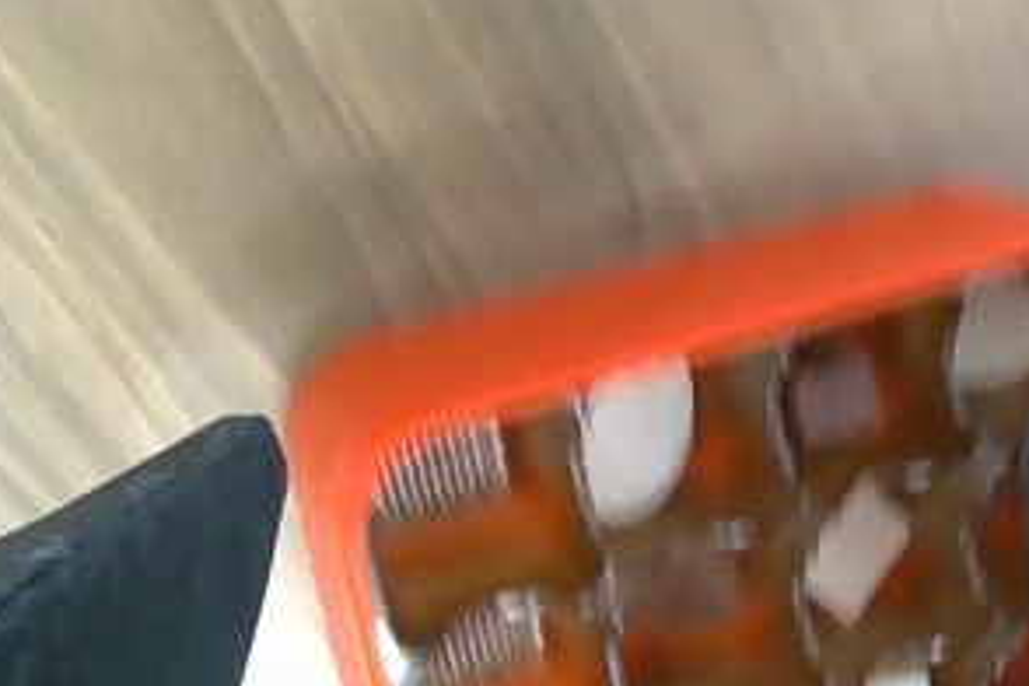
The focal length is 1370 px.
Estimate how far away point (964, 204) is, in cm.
31.7
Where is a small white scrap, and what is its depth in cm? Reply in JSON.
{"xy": [855, 547], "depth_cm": 29.1}
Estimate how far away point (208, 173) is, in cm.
26.4
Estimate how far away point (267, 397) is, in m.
0.28
